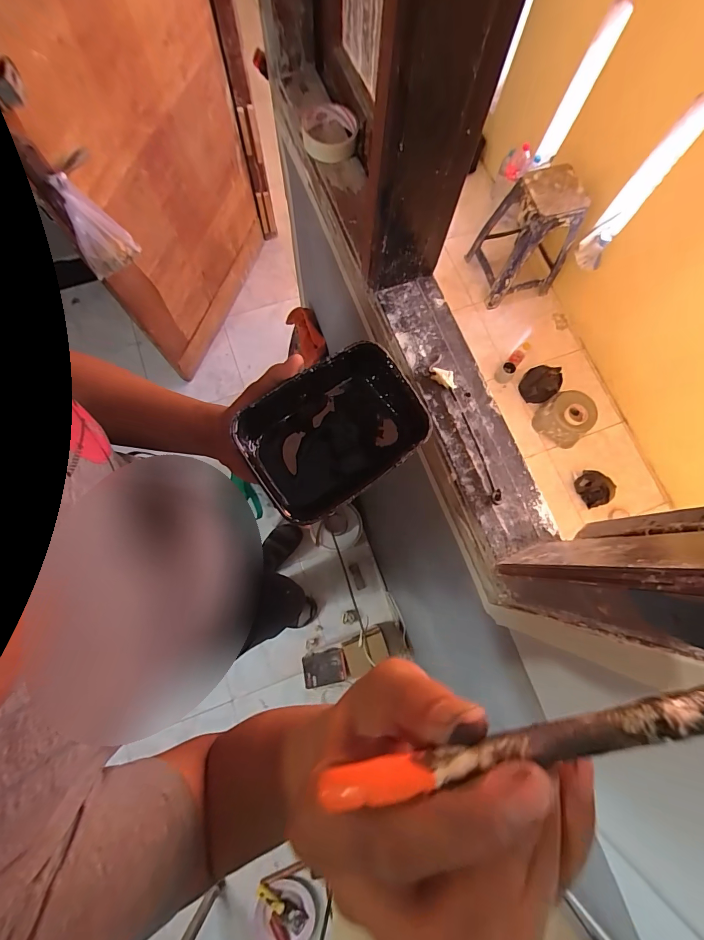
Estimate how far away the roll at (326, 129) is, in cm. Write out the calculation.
Endpoints: (329, 102), (329, 164)
True size ≈ 9.3 cm
Size in the image = 164 - 102 = 62 px
Focal length ≈ 380 px
Distance from the camera = focal length × true size / size in the image = 380 × 9.3 / 62 = 57.0 cm
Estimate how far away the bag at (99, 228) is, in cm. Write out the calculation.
Endpoints: (52, 175), (123, 268)
True size ≈ 28.5 cm
Size in the image = √((123 - 52)² + (268 - 175)²) = 117 px
Distance from the camera = focal length × true size / size in the image = 380 × 28.5 / 117 = 92.6 cm
